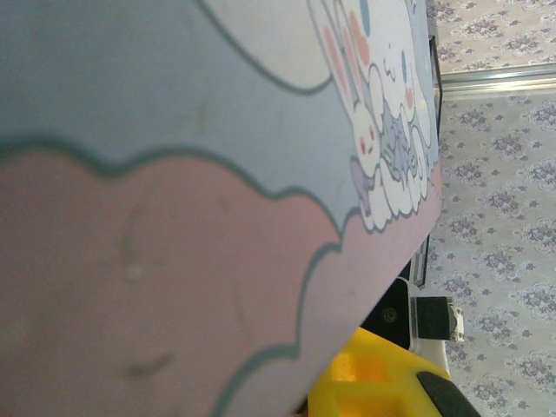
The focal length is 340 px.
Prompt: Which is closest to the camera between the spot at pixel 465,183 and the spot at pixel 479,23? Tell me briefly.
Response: The nearer one is the spot at pixel 479,23.

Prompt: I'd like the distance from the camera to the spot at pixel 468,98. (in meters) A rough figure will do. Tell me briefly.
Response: Maybe 0.72 m.

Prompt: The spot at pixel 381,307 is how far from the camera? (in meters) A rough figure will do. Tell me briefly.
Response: It's about 0.20 m away.

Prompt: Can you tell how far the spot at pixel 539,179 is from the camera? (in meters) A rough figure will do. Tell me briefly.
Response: Looks like 0.63 m.

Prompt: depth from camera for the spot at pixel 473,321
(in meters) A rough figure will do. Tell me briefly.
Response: Roughly 0.62 m.

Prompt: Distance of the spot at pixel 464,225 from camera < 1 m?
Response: Yes.

